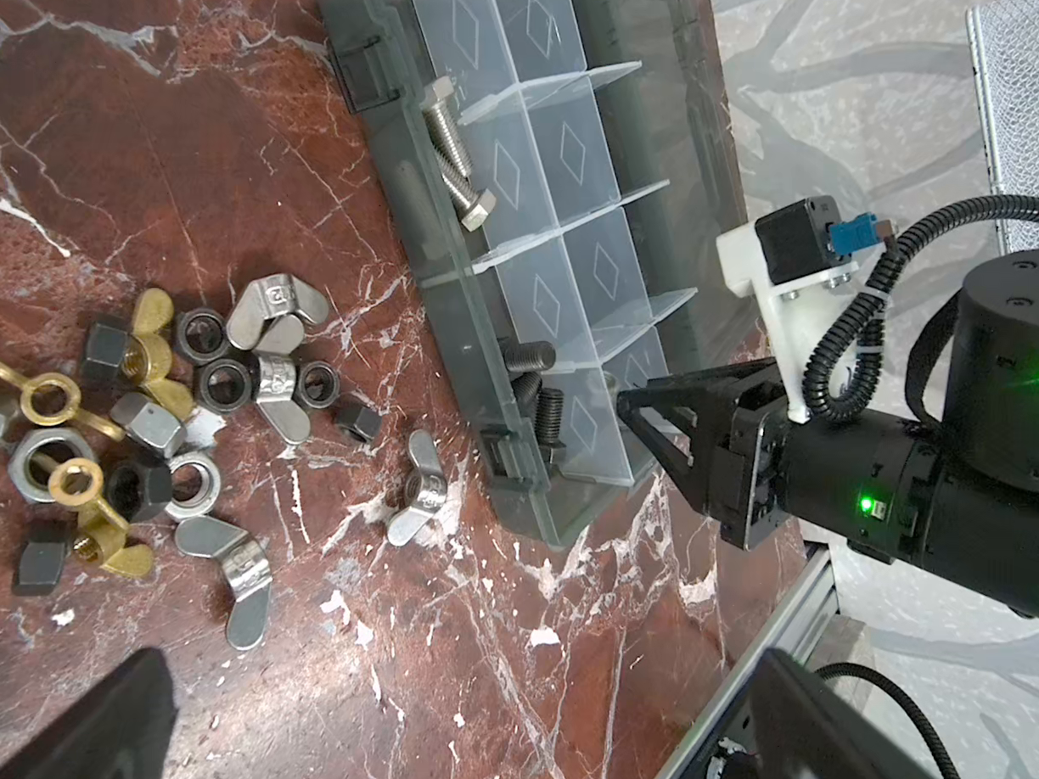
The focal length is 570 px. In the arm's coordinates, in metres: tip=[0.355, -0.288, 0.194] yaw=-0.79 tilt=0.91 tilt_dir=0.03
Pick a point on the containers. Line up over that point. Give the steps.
Containers: pixel (441, 328)
Spot straight below the gripper: (177, 547)
Gap right in the image ≈ 0.122 m
Gap up in the image ≈ 0.096 m
Image right, in the arm's axes = (cos(yaw), sin(yaw)) = (cos(-0.79), sin(-0.79)) = (0.704, -0.710)
Image up, in the arm's axes = (-sin(yaw), cos(yaw)) = (0.710, 0.704)
Move = gap right × image right + gap up × image up = 0.122 × (0.704, -0.710) + 0.096 × (0.710, 0.704) = (0.154, -0.019) m
Target = tip + move = (0.355, -0.288) + (0.154, -0.019) = (0.509, -0.307) m
Length of the move = √(0.154² + (-0.019)²) = 0.155 m
Lined up before moving (within 0.02 m)? 0.155 ≥ 0.02, so no
